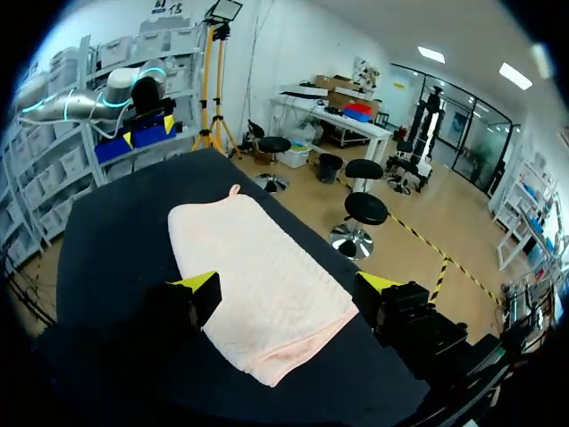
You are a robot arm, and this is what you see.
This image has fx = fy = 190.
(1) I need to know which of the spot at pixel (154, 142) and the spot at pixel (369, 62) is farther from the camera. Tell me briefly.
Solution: The spot at pixel (369, 62) lies farther out.
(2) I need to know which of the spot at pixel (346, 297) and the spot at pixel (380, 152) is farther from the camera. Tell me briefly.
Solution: The spot at pixel (380, 152) lies farther out.
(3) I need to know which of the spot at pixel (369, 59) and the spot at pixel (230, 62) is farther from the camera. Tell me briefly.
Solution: The spot at pixel (369, 59) lies farther out.
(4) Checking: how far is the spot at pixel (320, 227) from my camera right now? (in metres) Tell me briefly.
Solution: 1.51 m, roughly.
